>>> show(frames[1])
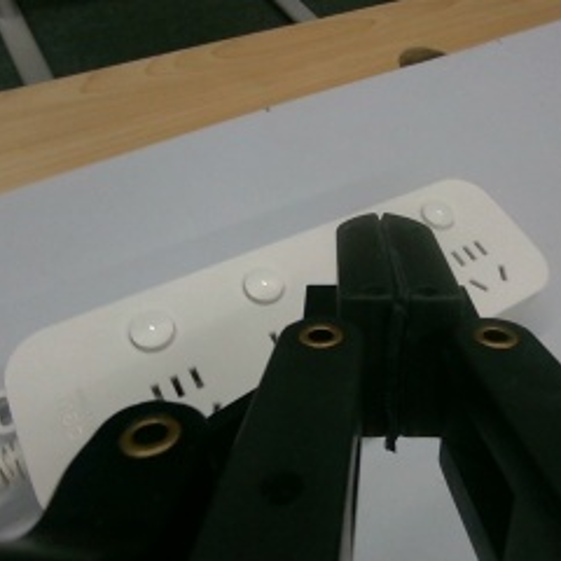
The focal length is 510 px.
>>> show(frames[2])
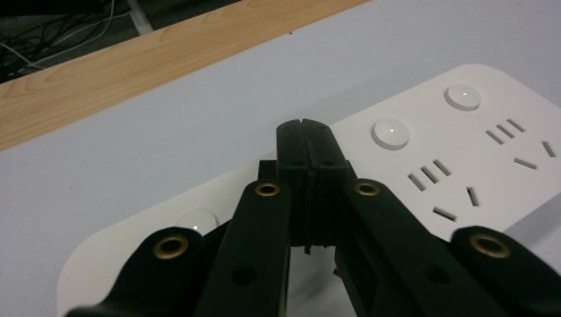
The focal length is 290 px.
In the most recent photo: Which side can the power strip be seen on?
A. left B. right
B. right
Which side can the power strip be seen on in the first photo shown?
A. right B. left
B. left
